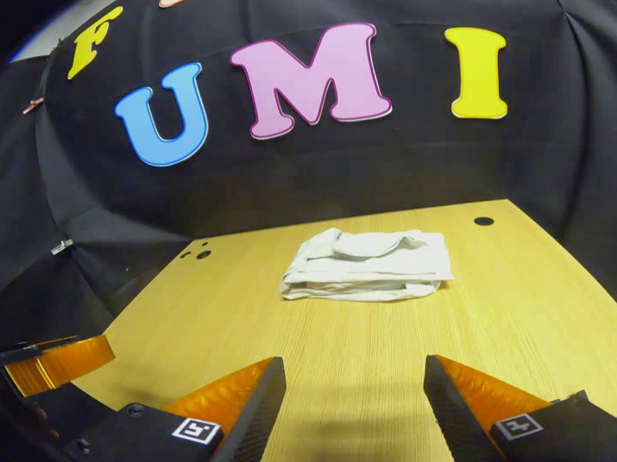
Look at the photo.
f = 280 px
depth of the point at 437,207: 30.0 in
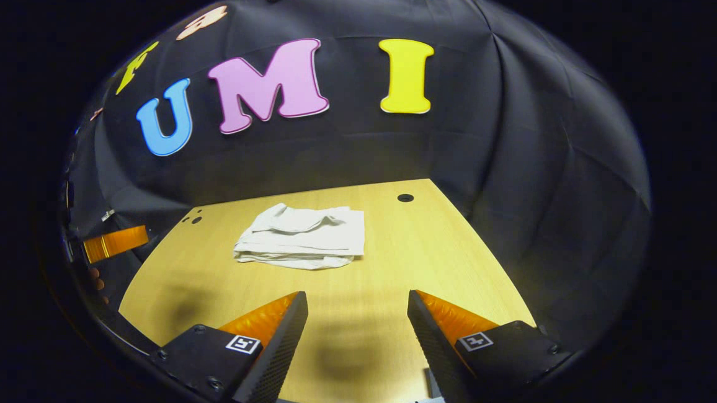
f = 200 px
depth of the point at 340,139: 24.2 in
